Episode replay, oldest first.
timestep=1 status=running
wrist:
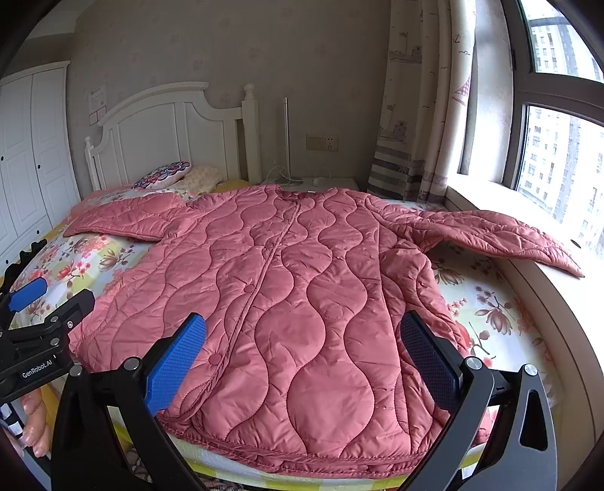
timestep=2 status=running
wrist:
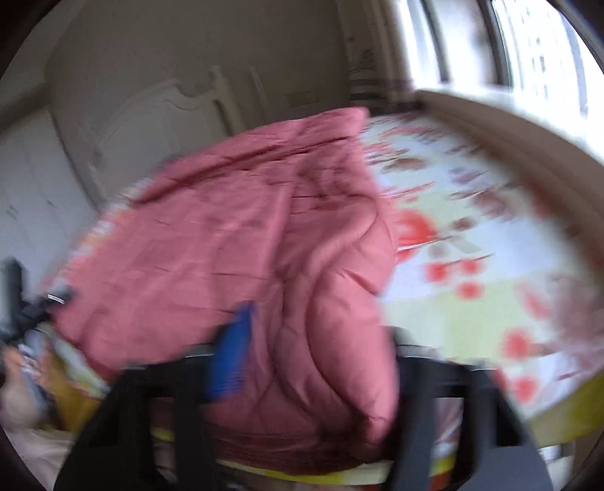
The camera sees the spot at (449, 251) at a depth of 146 mm.
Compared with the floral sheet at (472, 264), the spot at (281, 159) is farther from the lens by 188 mm.
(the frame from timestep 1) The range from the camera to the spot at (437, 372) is 69 mm.
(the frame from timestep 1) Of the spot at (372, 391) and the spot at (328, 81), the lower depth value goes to the spot at (372, 391).
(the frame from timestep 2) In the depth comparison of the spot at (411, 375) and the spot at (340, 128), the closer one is the spot at (411, 375).
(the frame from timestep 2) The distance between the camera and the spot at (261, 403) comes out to 82 mm.
